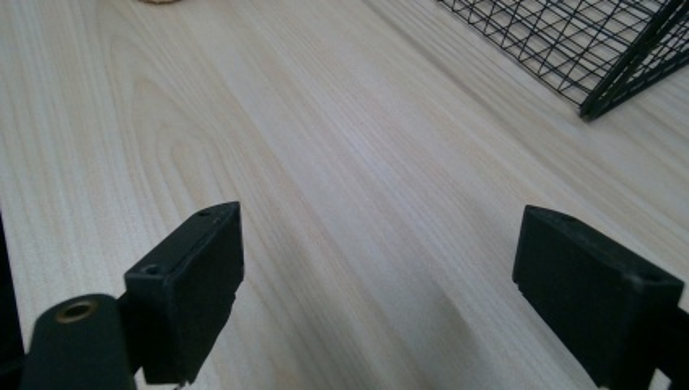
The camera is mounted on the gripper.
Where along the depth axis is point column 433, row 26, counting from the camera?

~20.4cm

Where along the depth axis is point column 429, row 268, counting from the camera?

~13.1cm

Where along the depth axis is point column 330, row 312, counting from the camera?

~12.3cm

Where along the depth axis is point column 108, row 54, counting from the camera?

~19.2cm

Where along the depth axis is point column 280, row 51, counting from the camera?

~19.3cm

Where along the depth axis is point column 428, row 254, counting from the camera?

~13.4cm

